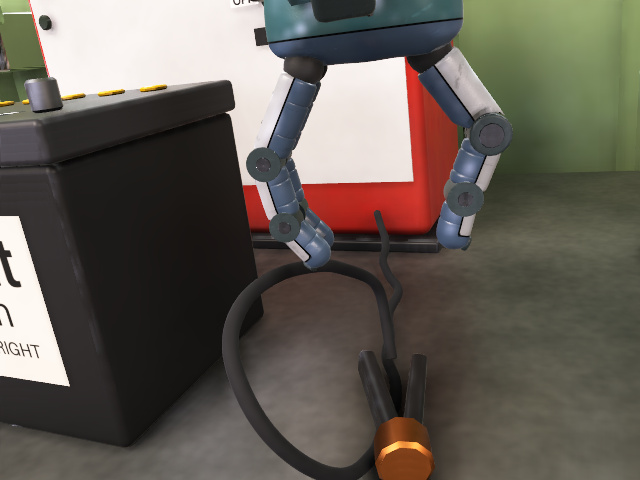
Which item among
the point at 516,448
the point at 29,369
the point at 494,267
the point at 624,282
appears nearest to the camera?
the point at 516,448

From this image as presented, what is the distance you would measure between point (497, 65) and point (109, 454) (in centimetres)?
73.3

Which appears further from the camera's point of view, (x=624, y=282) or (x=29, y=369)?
(x=624, y=282)

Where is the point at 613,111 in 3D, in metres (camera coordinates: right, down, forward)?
(0.403, -0.177, 0.803)

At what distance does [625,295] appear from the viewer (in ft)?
1.419

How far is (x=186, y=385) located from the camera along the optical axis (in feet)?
1.235

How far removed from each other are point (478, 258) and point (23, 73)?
1.048 metres

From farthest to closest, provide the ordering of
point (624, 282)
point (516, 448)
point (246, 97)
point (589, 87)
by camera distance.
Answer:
point (589, 87) > point (246, 97) > point (624, 282) > point (516, 448)

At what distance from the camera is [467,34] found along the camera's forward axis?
840mm

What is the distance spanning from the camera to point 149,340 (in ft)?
1.124

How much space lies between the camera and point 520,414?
319 millimetres

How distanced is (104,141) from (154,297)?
96 millimetres

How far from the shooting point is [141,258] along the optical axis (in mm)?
335

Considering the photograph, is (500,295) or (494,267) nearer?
(500,295)

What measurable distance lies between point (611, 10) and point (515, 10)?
0.394 ft

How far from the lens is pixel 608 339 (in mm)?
379

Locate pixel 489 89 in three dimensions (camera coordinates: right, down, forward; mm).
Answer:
(248, -220, 854)

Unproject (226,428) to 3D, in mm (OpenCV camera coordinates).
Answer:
(-54, 109, 339)

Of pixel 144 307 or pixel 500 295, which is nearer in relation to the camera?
pixel 144 307

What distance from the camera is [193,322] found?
1.254 ft

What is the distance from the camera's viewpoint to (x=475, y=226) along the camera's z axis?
0.618m

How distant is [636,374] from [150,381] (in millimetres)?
284

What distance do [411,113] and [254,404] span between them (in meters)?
0.367
